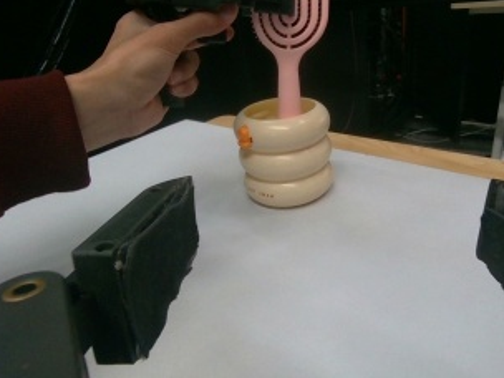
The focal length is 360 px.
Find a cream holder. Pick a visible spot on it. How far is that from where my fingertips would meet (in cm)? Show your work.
Where the fingertips would meet: at (329, 206), depth: about 11.2 cm
Cream holder: at (285, 143), depth: about 35.3 cm
Ahead = object depth - fingertip depth = 35.3 - 11.2 = 24.1 cm
Right of the fingertips: about -2.3 cm
Down from the fingertips: about -4.4 cm
Straight-line distance = sqrt(ahead^2 + right^2 + down^2) = sqrt(24.1^2 + (-2.3)^2 + (-4.4)^2) = 24.6 cm
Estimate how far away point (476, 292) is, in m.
0.266
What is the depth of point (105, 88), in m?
0.257
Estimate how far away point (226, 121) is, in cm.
73.1
